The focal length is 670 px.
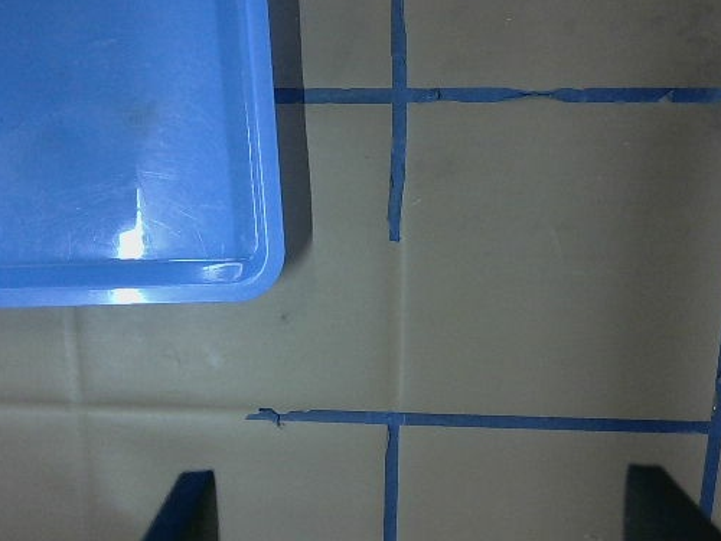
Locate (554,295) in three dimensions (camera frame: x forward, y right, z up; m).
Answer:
(0.476, 0.139, -0.017)

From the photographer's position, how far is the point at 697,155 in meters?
0.44

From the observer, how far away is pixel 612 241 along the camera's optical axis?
46.3cm

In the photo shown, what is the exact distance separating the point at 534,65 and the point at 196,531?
387 millimetres

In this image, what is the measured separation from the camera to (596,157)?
0.45 meters

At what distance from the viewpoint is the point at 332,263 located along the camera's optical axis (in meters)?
0.48

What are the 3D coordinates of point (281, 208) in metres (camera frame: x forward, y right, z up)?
(0.446, -0.053, 0.042)

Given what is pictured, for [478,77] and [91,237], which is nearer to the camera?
[478,77]

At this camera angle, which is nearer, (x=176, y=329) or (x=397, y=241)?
(x=397, y=241)

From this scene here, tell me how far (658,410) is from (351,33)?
0.35m

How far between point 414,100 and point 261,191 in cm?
12.1

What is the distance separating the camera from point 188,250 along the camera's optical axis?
49.1 cm

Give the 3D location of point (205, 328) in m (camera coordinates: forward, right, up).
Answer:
(0.505, -0.116, -0.043)

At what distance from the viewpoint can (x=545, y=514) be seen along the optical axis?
52.2 cm

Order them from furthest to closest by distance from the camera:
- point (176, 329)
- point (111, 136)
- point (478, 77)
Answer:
point (176, 329) > point (111, 136) > point (478, 77)

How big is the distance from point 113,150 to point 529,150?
0.29 m

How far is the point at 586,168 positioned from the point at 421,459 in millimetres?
250

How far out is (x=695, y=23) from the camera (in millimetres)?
421

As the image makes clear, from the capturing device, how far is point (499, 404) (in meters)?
0.50

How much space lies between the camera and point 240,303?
498 mm

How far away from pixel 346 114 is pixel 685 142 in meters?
0.23

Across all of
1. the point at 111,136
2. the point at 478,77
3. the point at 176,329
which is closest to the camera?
the point at 478,77
